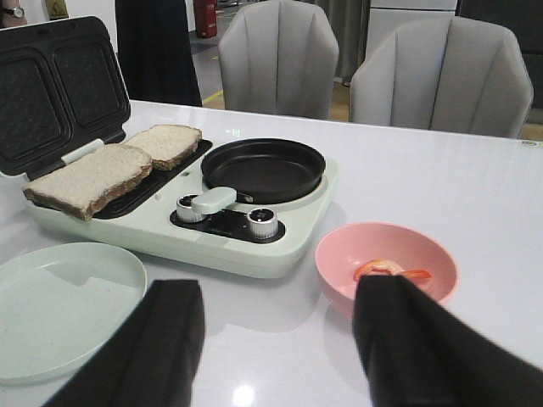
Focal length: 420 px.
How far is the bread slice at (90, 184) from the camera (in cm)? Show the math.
True size ≈ 13.4 cm
Edges: (47, 206), (149, 155)
Apparent size = √((149 - 47)² + (206 - 155)²) = 114 px
Depth = focal length · true size / apparent size = 420 · 13.4 / 114 = 49.4 cm
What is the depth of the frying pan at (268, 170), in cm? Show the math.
True size ≈ 15.5 cm
Edges: (202, 170), (323, 170)
Apparent size = 323 - 202 = 121 px
Depth = focal length · true size / apparent size = 420 · 15.5 / 121 = 53.8 cm
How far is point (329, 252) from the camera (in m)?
0.432
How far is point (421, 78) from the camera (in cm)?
126.4
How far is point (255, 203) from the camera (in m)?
0.493
